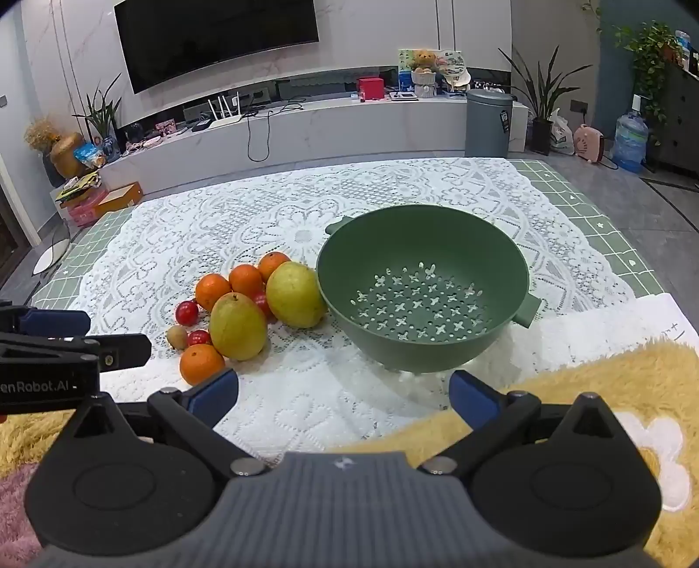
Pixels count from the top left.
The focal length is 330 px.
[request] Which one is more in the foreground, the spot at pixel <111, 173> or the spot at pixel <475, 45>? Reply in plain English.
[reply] Pretty sure it's the spot at pixel <475, 45>.
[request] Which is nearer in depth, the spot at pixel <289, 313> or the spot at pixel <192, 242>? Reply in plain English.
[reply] The spot at pixel <289, 313> is nearer the lens.
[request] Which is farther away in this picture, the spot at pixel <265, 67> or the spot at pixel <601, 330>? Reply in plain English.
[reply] The spot at pixel <265, 67> is farther.
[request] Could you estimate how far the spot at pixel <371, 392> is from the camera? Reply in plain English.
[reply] Depth: 29.5 cm.
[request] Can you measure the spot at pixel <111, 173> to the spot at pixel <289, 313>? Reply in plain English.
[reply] Close to 225.5 cm.
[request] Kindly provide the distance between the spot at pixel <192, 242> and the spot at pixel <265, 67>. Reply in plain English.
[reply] Roughly 167.3 cm.
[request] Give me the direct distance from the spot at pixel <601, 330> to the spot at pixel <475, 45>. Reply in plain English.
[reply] They're about 202.2 cm apart.
